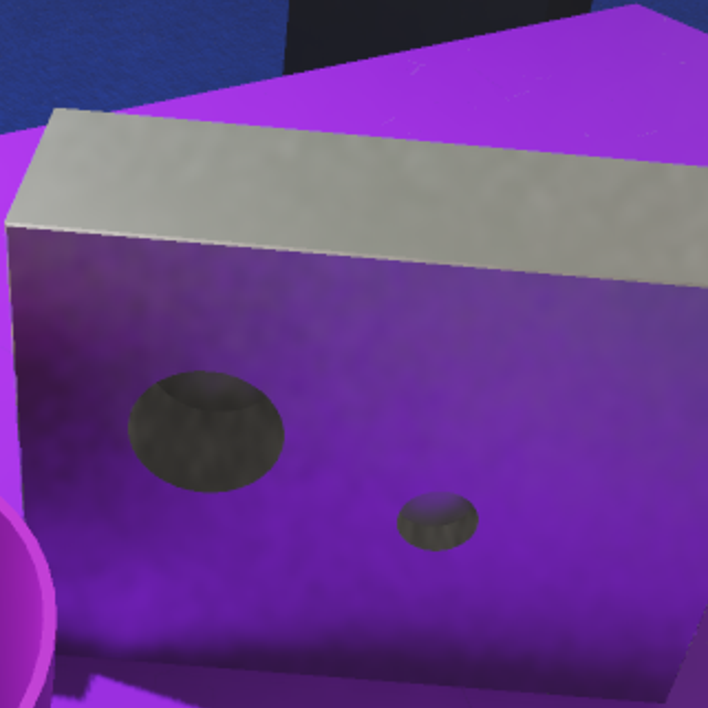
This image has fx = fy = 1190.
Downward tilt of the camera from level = 35°
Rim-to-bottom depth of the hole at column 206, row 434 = 2.8 cm
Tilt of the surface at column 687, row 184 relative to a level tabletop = 0°
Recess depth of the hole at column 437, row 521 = 0.8 cm
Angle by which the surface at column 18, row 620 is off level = 85°
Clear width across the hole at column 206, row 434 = 3.2 cm
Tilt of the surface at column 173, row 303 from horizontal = 90°
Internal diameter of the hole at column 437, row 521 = 1.8 cm
